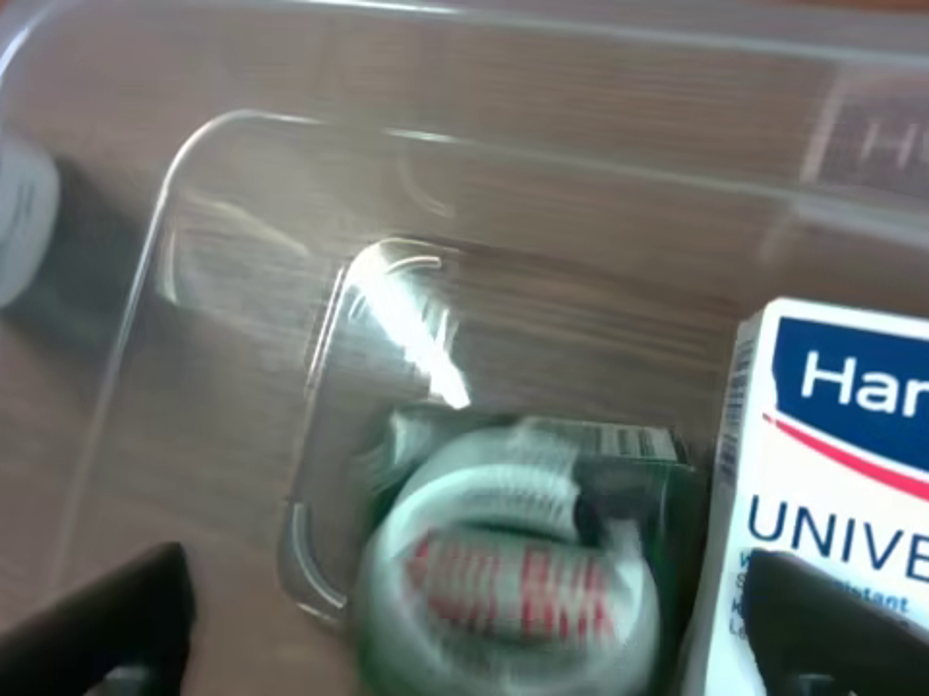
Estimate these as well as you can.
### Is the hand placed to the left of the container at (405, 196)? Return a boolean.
False

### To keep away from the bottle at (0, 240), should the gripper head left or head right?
Right.

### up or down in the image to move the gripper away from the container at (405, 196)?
Down.

